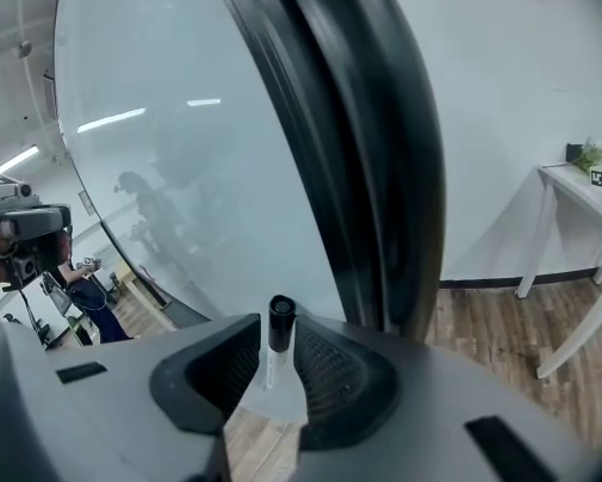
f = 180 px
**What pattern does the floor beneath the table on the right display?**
A wood-grain plank pattern

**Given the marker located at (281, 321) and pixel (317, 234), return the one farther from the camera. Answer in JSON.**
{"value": "marker located at (281, 321)"}

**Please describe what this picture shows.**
The picture shows a wide-angle view from a gripper holding a black-capped marker in front of a glossy whiteboard, with a white table to the right and a person and robotic equipment to the left.

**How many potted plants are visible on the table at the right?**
There is one plant visible on the table.

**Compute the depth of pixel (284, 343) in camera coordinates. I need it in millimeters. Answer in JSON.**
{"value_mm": 119}

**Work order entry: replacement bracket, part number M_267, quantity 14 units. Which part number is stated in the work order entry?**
The part number stated is M_267.

